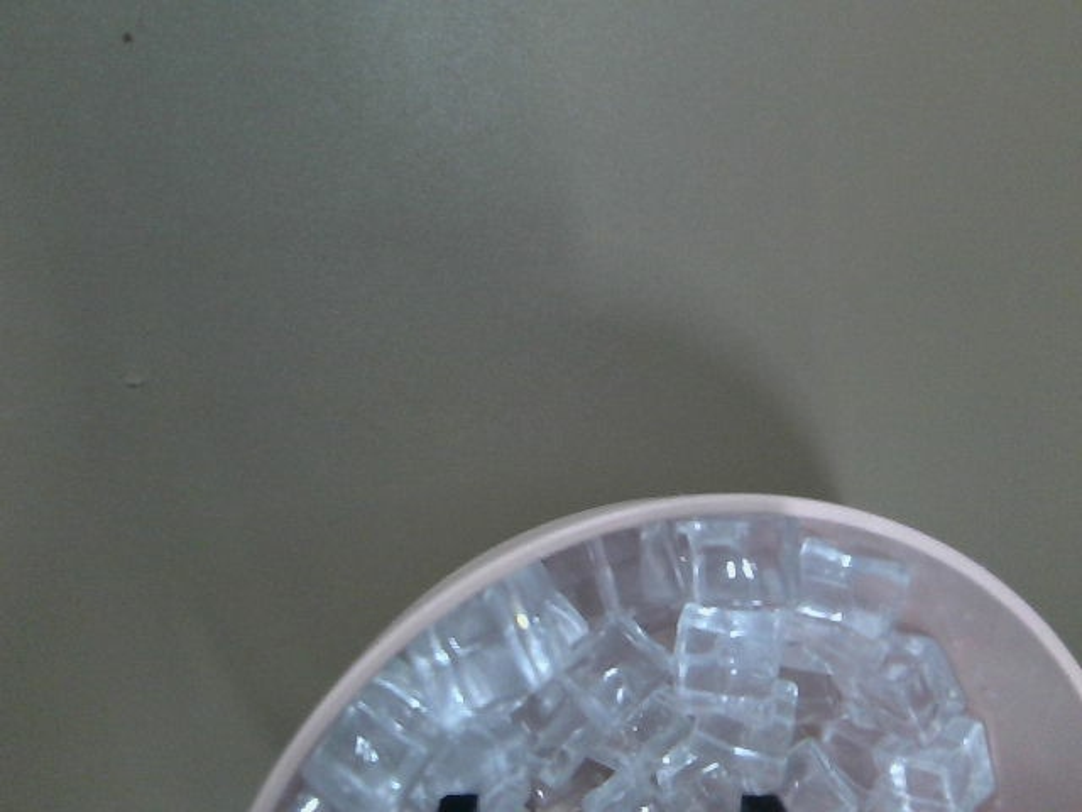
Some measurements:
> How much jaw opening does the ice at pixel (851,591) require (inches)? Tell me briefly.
To fit around the ice at pixel (851,591), the fingers should spread 0.7 in.
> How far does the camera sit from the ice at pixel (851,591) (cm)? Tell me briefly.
The ice at pixel (851,591) is at a depth of 19.9 cm.
